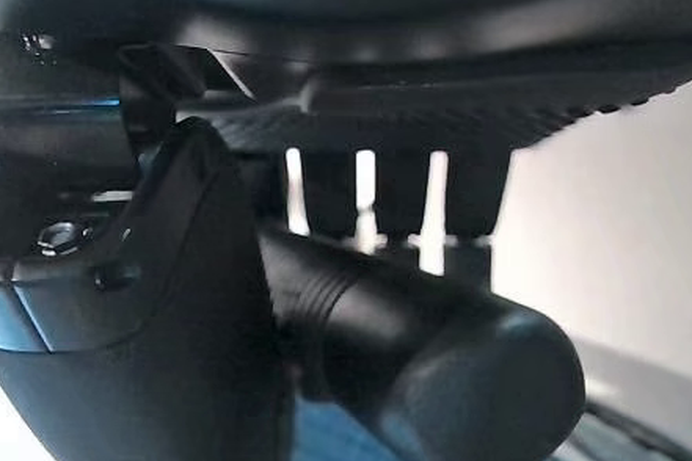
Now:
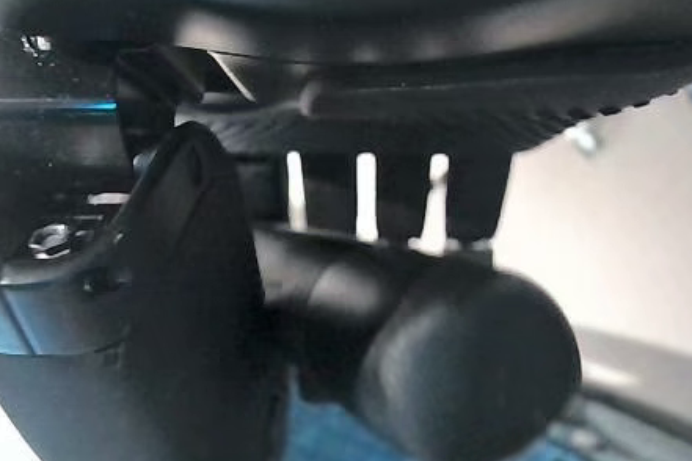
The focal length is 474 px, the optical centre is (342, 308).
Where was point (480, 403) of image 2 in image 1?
on the gripper
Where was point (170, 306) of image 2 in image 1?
on the gripper
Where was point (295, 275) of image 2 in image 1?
moved
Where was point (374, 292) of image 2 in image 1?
moved
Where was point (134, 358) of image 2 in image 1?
on the gripper
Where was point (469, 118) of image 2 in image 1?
on the gripper
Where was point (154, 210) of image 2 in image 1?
on the gripper
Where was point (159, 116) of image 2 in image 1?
on the gripper
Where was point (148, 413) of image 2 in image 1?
on the gripper
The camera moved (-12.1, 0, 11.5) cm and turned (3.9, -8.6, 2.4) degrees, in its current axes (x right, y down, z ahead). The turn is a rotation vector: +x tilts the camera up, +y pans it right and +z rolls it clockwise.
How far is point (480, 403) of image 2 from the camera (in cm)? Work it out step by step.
Match in image 1: it moves with the camera, so can't triangulate
Depth by eye ~ 7.2 cm
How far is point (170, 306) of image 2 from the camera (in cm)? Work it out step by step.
Match in image 1: it moves with the camera, so can't triangulate
Depth by eye ~ 6.1 cm
